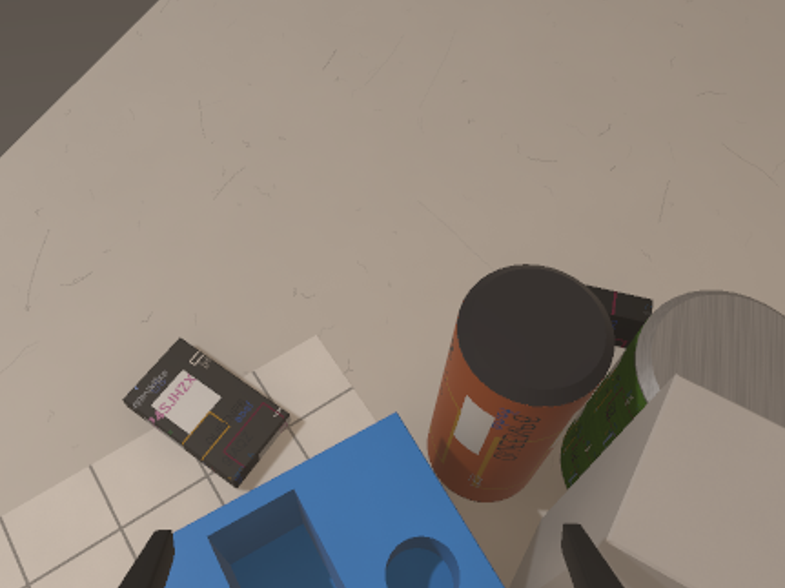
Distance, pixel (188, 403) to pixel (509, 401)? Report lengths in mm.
180
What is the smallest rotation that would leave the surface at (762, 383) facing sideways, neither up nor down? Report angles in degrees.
90
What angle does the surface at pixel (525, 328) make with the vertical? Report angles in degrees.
90
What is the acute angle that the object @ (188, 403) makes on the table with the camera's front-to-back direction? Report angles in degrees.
60
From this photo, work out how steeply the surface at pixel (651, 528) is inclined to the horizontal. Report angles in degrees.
0
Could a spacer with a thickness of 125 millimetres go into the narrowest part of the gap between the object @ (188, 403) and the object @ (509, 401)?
no
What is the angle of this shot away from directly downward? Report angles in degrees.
29
